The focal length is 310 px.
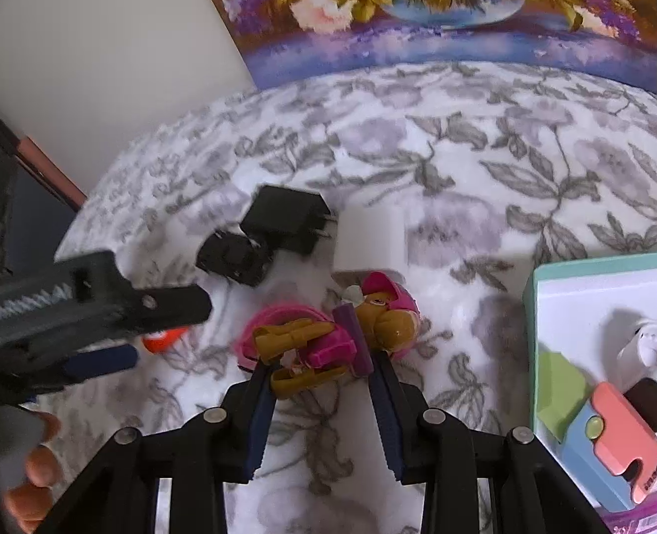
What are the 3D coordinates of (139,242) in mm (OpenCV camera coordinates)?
(-226, -31, 316)

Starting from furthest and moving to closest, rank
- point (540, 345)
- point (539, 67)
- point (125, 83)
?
point (125, 83)
point (539, 67)
point (540, 345)

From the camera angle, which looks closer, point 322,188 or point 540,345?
point 540,345

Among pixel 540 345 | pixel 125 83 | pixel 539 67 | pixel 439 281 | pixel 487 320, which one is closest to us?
pixel 540 345

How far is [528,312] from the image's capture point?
0.13m

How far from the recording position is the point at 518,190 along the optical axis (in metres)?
0.17

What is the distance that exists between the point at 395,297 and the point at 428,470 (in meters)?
0.09

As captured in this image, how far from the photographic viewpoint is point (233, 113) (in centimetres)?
41.0

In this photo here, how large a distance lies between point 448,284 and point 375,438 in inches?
3.66

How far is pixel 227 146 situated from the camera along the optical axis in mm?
354

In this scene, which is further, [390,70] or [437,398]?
[390,70]

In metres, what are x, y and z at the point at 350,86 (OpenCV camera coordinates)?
(0.027, -0.215, 0.318)

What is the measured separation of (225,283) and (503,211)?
0.21 meters

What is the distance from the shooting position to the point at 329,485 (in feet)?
0.43

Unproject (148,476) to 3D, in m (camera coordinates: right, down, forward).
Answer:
(-0.049, 0.057, 0.058)

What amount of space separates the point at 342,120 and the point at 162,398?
0.984 feet

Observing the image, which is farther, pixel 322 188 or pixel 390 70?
pixel 390 70

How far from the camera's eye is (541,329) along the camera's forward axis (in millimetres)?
129

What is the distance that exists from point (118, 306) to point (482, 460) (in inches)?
4.39

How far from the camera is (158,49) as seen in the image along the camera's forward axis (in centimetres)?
41.5

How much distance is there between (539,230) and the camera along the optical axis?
0.15 m

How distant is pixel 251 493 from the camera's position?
140 mm

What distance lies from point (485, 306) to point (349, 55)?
1.148 ft
